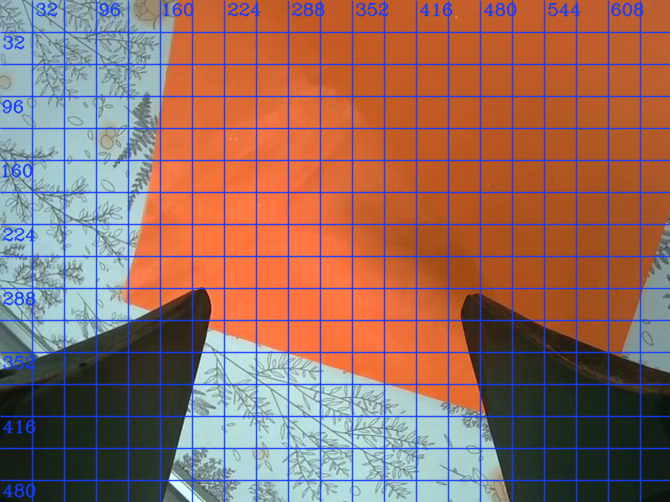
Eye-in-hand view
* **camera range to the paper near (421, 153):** 22.8 centimeters
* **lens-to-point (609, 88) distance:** 21.2 centimeters
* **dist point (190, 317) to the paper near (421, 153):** 15.3 centimeters
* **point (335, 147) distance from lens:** 23.4 centimeters
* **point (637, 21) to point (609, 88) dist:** 3.5 centimeters
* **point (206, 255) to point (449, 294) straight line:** 14.4 centimeters
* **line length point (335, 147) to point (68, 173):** 17.0 centimeters
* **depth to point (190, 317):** 13.2 centimeters
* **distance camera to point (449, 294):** 23.2 centimeters
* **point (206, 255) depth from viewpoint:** 25.1 centimeters
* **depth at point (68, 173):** 26.1 centimeters
